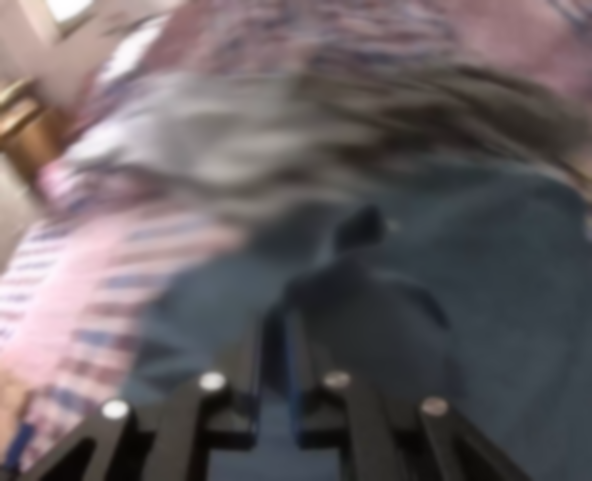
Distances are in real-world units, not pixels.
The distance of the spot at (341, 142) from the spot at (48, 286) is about 573 millimeters.
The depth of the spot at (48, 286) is 467 millimeters.
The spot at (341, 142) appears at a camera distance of 334 millimeters.
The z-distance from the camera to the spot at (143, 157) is 512 millimeters.
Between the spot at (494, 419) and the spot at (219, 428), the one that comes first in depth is the spot at (219, 428).
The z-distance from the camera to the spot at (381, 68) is 472 millimeters.
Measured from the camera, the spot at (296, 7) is 540 millimeters away.
